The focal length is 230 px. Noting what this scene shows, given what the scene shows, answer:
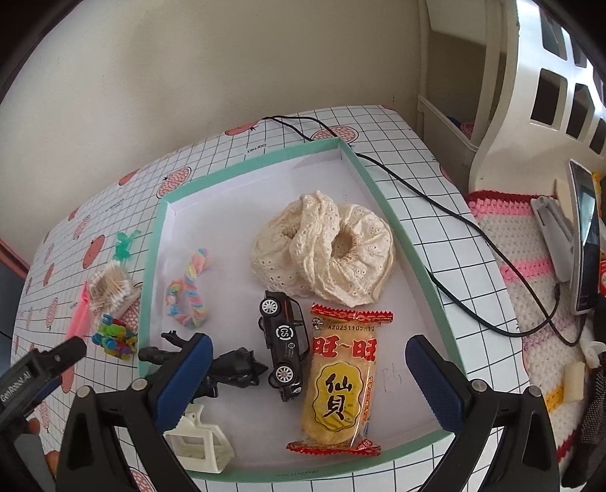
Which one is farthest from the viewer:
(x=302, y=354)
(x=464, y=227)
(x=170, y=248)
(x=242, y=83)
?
(x=242, y=83)

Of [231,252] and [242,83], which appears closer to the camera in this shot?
[231,252]

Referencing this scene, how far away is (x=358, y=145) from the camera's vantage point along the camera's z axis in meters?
0.27

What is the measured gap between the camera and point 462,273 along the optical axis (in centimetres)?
16.8

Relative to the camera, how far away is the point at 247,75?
319 mm

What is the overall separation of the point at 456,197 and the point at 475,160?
1.98 inches

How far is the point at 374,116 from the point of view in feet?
1.03

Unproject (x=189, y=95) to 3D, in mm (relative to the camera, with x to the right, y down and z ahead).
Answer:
(-236, -346, 329)

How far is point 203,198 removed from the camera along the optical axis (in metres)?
0.26

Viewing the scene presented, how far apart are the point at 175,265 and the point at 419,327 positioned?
238mm

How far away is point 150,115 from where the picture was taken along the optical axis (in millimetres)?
340

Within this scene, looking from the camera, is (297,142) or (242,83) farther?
(242,83)

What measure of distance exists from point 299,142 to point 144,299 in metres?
0.28

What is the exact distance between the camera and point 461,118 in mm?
339

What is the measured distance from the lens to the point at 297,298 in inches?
7.09

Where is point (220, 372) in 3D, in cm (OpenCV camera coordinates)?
(-5.8, 7.1, 13.7)

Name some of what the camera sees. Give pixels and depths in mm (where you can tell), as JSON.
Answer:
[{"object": "mint-rimmed white tray", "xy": [417, 261], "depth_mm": 151}, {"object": "pastel braided hair tie", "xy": [189, 288]}, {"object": "black cable", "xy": [436, 204]}, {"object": "phone", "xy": [585, 242]}, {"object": "cream lace scrunchie", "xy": [326, 246]}, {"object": "black toy car", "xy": [286, 343], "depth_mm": 135}]

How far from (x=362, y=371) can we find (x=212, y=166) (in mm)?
332
